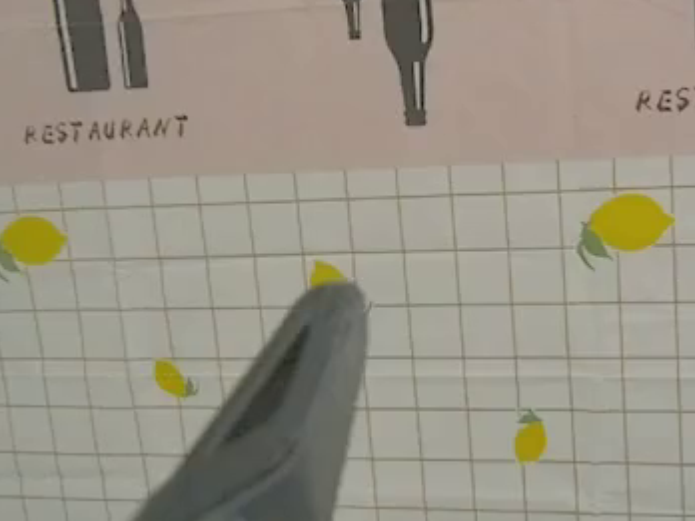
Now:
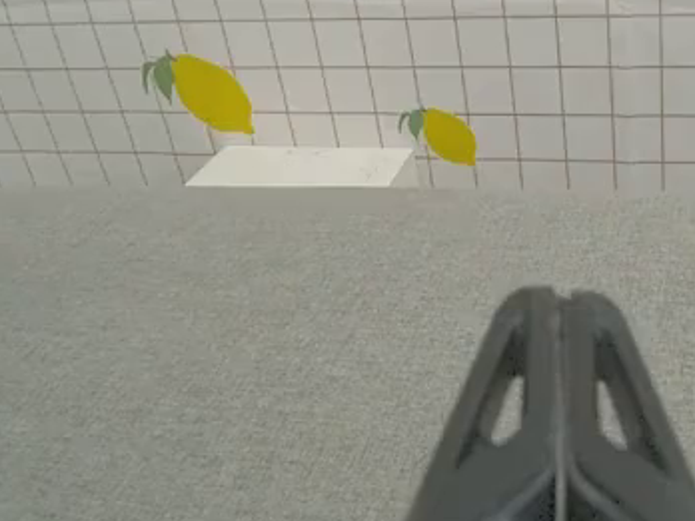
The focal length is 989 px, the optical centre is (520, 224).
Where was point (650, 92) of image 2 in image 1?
out of view
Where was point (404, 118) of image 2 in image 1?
out of view
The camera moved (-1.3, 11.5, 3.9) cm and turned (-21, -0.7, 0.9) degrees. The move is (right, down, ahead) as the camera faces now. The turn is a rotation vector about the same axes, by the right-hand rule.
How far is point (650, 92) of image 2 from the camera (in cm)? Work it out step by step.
In image 1: out of view, so can't triangulate
Depth by eye ≈ 93.5 cm
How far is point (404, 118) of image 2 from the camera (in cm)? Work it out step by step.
In image 1: out of view, so can't triangulate
Depth by eye ≈ 100.7 cm
